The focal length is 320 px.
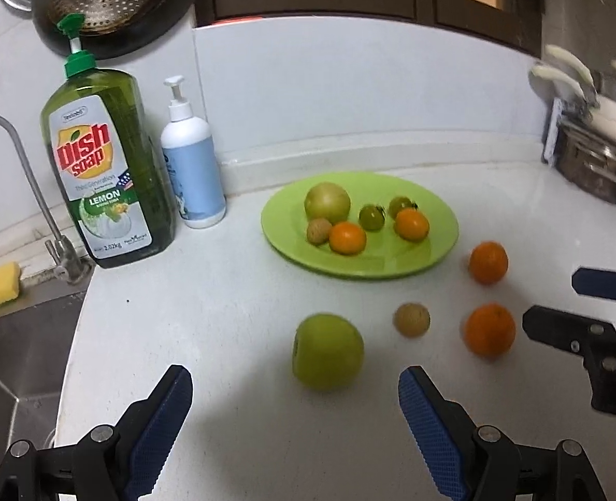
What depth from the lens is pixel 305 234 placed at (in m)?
0.339

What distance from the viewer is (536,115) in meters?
0.539

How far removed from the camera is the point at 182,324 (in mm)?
254

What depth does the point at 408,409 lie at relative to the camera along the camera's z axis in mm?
99

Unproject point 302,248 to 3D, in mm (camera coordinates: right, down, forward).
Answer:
(-6, -2, 309)

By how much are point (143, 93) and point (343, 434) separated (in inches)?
17.01

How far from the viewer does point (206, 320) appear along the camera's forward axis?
25.7cm

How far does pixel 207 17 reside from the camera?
35.8cm

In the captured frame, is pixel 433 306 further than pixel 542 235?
No

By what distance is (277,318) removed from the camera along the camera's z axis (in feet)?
0.842

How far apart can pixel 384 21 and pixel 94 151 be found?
417 mm

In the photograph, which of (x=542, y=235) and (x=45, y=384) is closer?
(x=45, y=384)

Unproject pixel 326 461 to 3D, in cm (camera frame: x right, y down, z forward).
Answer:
(1.2, 12.4, 15.9)

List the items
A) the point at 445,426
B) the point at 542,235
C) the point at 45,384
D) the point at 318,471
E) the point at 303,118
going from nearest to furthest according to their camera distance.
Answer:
the point at 445,426 → the point at 318,471 → the point at 45,384 → the point at 542,235 → the point at 303,118

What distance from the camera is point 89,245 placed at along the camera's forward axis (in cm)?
30.2

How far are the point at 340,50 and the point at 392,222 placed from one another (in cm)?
25.8

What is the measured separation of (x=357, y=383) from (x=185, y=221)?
0.934 ft

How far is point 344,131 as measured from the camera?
0.462m

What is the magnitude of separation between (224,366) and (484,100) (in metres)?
0.609

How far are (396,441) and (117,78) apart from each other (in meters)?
0.391

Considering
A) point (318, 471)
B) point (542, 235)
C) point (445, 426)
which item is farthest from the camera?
point (542, 235)

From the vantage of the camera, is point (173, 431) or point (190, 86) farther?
point (190, 86)

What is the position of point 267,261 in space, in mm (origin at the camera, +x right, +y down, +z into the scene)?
(-41, 11, 320)
